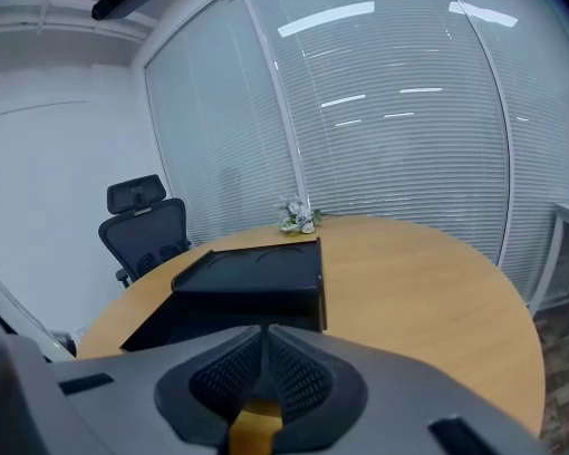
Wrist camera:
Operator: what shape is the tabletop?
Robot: The tabletop has a rounded, oval-looking outline.
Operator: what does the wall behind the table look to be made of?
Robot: It looks like glass panels with blinds.
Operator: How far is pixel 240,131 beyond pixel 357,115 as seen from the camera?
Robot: 20 cm.
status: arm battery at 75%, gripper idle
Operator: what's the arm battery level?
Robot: The arm battery is at 75%.
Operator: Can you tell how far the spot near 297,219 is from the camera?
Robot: 55 cm.
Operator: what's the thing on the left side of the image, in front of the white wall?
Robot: It's a black office chair with a headrest.
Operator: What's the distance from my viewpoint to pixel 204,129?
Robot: 89 cm.
